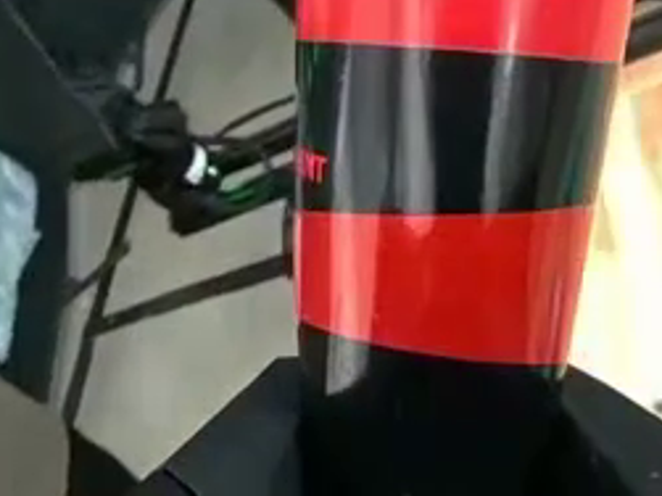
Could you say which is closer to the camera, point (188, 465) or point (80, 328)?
point (188, 465)

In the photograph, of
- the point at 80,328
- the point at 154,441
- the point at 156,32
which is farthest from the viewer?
the point at 156,32

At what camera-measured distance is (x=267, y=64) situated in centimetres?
268.5

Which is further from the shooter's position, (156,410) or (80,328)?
(80,328)

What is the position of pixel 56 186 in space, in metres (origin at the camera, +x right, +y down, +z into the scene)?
(-0.932, -0.211, 2.931)

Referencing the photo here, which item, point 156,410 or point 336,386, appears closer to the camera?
point 336,386

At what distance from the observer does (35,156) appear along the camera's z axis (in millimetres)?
2920

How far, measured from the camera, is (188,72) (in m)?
3.02

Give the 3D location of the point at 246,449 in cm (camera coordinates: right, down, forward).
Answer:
(-0.8, 1.8, 7.8)

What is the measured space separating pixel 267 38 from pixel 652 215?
7.857 feet

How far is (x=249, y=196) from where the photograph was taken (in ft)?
2.52

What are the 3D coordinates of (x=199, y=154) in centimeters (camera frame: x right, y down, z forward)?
(-11.8, -8.4, 77.1)

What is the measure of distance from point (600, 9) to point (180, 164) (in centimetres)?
69.8

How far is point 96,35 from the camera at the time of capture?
11.063 feet

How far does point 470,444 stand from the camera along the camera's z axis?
84 mm

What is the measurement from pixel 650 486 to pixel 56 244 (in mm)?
2843

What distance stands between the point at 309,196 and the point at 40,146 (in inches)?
120.79

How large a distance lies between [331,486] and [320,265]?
0.02m

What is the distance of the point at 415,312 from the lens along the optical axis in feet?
0.27

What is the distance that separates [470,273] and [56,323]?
103.60 inches

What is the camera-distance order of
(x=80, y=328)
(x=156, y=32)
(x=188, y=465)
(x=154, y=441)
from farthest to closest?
1. (x=156, y=32)
2. (x=80, y=328)
3. (x=154, y=441)
4. (x=188, y=465)

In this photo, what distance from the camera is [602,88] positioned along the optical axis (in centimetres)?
8.2

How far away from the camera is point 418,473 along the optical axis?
0.08 m
